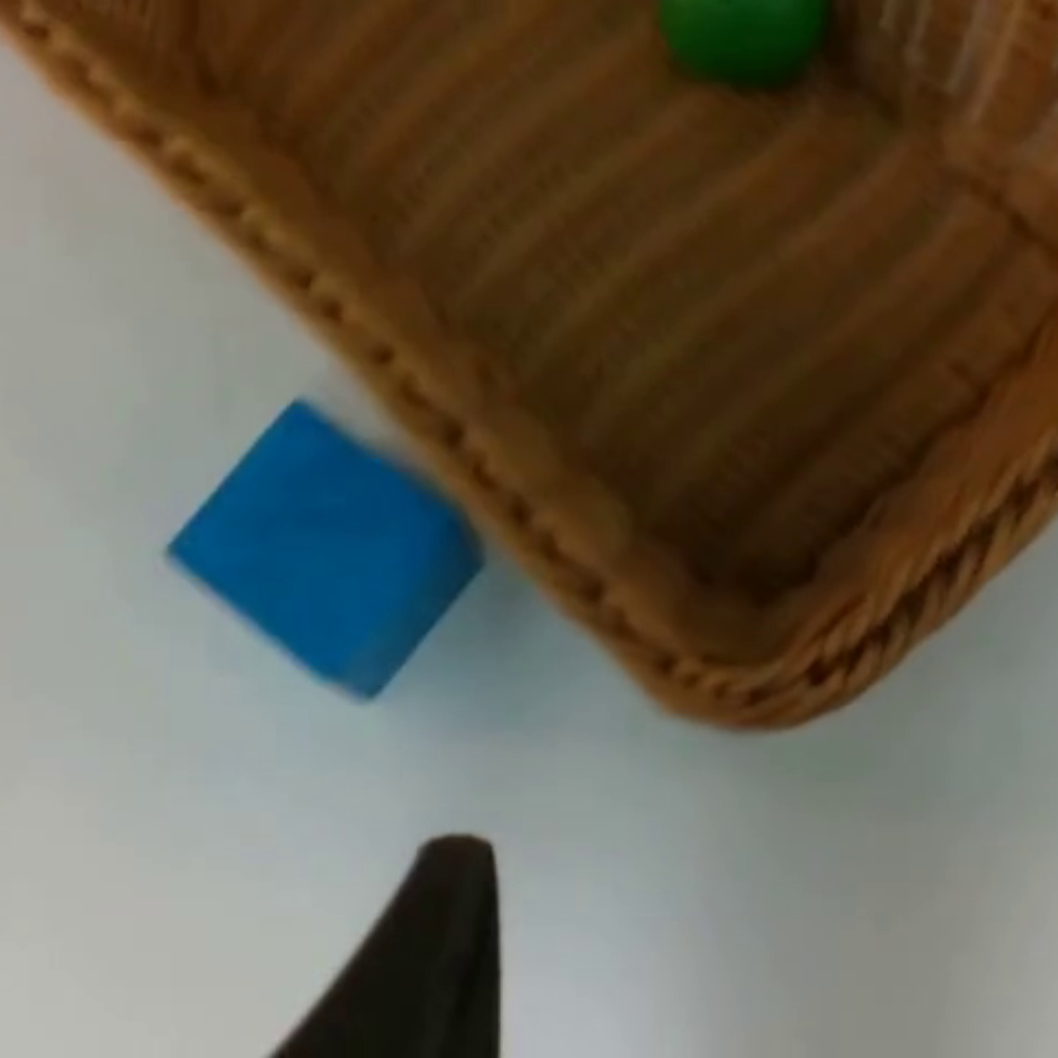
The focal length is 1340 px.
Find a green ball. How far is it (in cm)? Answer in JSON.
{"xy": [739, 34], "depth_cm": 33.5}
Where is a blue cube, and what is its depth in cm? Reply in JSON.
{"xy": [320, 545], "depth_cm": 30.4}
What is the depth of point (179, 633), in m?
0.35
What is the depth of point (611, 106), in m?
0.36
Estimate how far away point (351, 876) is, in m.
0.34
